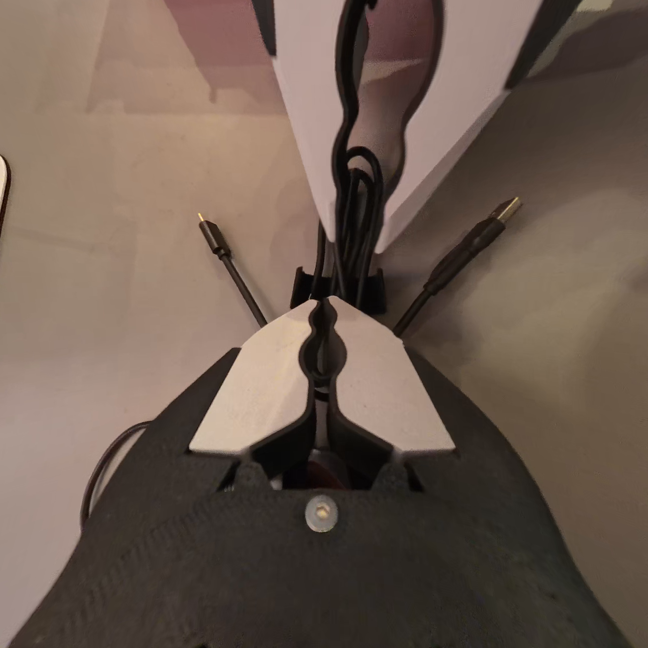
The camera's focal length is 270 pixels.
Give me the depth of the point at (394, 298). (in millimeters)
147 mm
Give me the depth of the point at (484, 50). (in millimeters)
68 mm
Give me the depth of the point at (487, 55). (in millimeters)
68 mm
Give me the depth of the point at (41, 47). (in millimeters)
222 mm
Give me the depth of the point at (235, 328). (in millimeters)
162 mm
